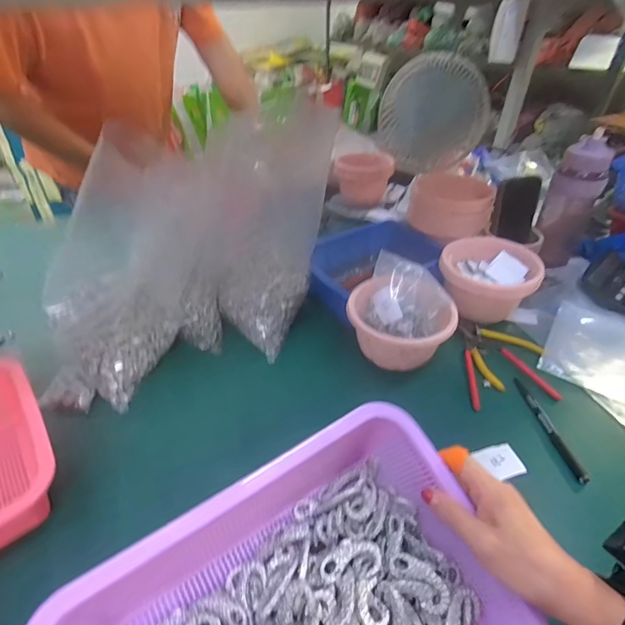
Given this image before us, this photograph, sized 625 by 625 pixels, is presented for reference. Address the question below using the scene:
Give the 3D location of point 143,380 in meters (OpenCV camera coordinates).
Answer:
(-0.248, 0.100, 0.558)

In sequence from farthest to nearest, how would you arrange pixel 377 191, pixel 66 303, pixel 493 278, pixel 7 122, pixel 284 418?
pixel 377 191 → pixel 7 122 → pixel 493 278 → pixel 66 303 → pixel 284 418

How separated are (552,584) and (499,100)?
1.138 metres

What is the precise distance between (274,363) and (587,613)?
1.402 feet

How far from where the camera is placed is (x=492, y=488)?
0.299 metres

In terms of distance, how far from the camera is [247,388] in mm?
546

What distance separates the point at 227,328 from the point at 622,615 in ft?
1.783

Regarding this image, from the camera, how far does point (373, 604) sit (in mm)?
286

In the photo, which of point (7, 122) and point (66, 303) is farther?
point (7, 122)

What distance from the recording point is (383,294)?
0.574 m

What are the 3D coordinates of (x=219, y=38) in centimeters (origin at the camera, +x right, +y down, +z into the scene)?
(-22.8, -67.6, 93.6)

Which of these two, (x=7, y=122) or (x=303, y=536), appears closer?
(x=303, y=536)

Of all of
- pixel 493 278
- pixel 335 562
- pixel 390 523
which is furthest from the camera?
pixel 493 278

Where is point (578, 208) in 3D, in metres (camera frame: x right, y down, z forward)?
(0.489, -0.191, 0.699)

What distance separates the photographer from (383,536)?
0.329 m

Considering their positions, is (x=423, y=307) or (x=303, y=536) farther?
(x=423, y=307)

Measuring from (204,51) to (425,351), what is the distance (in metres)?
0.926

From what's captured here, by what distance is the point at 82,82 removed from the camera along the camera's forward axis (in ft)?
2.539

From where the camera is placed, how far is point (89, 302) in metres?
0.618

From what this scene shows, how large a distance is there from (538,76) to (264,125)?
8.260ft

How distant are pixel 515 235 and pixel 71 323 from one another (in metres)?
0.772

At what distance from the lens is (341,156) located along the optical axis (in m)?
0.969

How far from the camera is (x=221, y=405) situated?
523 mm
